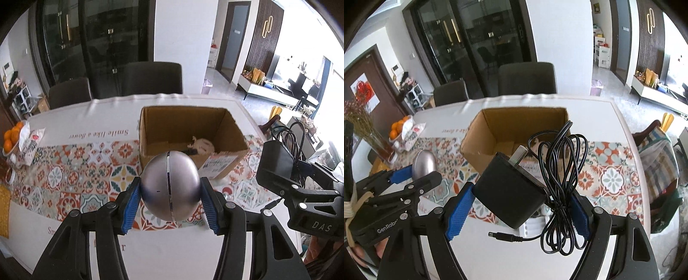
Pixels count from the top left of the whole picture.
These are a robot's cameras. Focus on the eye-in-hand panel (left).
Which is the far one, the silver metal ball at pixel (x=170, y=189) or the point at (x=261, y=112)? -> the point at (x=261, y=112)
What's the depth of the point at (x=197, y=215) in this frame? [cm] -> approx. 30.4 cm
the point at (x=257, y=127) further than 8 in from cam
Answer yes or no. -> yes
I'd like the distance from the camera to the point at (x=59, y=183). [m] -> approx. 0.312 m
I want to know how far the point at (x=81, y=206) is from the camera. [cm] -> approx. 28.4 cm
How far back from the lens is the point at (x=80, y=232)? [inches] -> approx. 1.9 in
